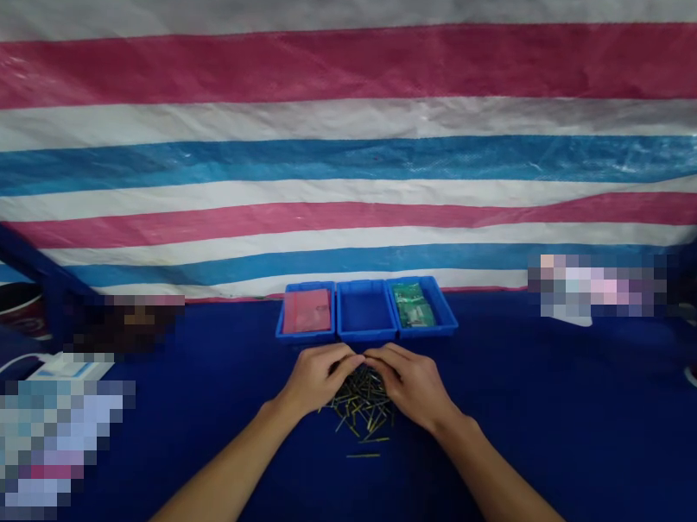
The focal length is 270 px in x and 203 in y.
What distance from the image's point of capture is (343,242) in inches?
20.66

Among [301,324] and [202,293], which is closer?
[301,324]

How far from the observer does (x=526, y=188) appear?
1.232ft

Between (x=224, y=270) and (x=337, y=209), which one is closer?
(x=337, y=209)

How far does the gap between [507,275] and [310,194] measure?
444 millimetres

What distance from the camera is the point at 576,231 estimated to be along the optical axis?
468mm

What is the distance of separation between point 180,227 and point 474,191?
1.580 ft

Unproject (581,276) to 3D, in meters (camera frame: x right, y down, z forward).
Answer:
(0.383, 0.033, 0.440)

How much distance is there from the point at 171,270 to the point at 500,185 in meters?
0.59

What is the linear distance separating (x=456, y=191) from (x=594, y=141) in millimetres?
179

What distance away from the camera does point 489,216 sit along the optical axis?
425 millimetres

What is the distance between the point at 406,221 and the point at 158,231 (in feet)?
1.39

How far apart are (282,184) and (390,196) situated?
17.0 cm

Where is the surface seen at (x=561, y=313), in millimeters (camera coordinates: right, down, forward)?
(365, 117, 465)

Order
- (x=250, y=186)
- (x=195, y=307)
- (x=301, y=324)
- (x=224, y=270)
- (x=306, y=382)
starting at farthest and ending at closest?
(x=195, y=307) → (x=224, y=270) → (x=301, y=324) → (x=250, y=186) → (x=306, y=382)

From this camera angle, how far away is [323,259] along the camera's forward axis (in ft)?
1.75

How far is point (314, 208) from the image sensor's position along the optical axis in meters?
0.45

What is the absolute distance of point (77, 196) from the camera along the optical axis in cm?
40.1

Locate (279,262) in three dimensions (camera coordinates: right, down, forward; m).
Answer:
(-0.134, 0.003, 0.536)

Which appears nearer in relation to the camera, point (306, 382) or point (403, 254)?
point (306, 382)

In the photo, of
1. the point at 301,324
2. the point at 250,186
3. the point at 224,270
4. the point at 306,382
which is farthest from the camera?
the point at 224,270

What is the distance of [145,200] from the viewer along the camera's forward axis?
1.368 ft

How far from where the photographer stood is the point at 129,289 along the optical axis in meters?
0.57
